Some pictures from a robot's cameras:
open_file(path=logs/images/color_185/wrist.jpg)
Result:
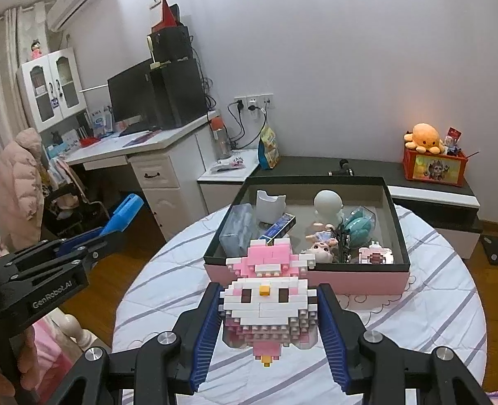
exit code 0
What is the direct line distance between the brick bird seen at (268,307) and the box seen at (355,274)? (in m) approx. 0.22 m
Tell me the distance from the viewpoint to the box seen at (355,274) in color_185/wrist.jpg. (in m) approx. 0.28 m
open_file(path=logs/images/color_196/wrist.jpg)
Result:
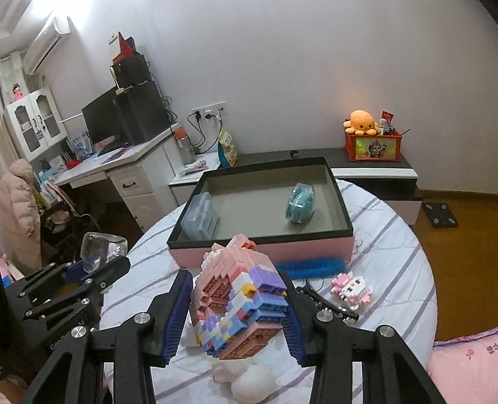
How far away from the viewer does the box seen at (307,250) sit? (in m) approx. 0.29 m
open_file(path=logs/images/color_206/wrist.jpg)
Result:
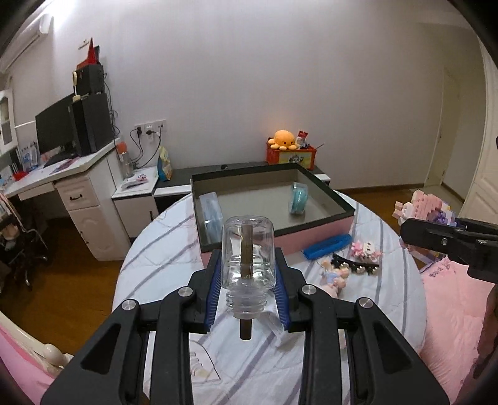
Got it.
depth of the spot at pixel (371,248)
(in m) approx. 0.27 m
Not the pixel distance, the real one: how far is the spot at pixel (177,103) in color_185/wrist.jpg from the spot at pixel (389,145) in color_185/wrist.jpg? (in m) approx. 1.16 m
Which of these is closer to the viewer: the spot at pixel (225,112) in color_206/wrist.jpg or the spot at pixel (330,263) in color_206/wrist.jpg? the spot at pixel (330,263) in color_206/wrist.jpg
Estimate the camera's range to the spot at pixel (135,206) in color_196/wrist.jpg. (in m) approx. 1.28 m
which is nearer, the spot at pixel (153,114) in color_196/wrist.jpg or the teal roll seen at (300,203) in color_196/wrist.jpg the teal roll seen at (300,203) in color_196/wrist.jpg
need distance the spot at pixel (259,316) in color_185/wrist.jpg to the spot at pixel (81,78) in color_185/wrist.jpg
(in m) approx. 2.61 m
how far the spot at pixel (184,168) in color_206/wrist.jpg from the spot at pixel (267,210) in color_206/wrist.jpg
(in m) approx. 1.12 m
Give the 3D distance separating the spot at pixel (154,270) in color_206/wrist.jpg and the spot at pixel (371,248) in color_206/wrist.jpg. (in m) approx. 0.36 m
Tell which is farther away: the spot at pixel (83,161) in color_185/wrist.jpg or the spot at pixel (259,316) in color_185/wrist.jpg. the spot at pixel (83,161) in color_185/wrist.jpg
